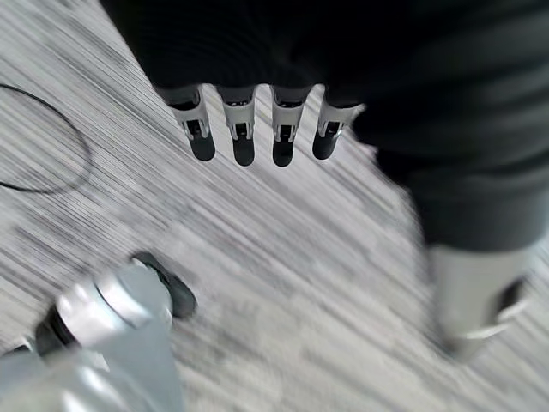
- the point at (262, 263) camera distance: 24.6 in.
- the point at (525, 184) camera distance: 3.1 in.
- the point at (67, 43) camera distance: 20.8 in.
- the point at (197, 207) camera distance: 23.3 in.
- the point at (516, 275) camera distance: 4.2 in.
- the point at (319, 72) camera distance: 2.5 in.
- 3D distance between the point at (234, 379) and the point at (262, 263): 10.5 in.
